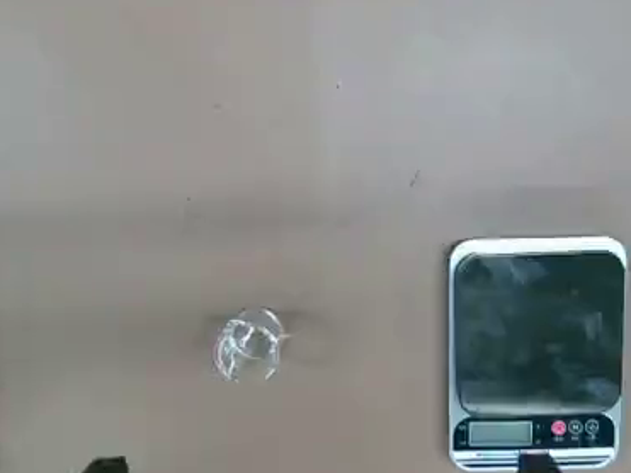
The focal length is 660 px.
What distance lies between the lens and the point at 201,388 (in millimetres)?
579

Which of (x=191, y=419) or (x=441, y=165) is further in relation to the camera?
(x=191, y=419)

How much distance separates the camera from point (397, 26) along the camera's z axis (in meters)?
0.519

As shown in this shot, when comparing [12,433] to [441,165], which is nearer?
[441,165]

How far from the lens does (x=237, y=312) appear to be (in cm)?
56.7

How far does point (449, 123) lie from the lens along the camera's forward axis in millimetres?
528

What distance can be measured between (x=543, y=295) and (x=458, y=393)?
0.353 feet

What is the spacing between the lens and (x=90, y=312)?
0.575 meters

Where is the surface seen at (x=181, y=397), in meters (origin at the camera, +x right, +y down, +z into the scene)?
(-0.115, 0.139, 0.582)

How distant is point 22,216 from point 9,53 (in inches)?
5.21

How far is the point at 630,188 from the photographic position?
526 millimetres

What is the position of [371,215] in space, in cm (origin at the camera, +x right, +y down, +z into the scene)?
(4.7, -1.8, 54.5)

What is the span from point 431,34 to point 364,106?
7.7 cm

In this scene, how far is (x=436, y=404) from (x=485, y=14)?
328mm

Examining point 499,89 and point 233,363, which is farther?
point 233,363

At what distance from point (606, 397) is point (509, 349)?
92 mm

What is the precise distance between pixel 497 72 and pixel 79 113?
0.340 meters

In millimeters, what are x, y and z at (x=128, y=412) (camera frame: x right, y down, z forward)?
(-161, 153, 587)

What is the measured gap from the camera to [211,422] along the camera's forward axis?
0.584 m

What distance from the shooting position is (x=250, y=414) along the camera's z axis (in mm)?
580

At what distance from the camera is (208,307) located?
56.7cm
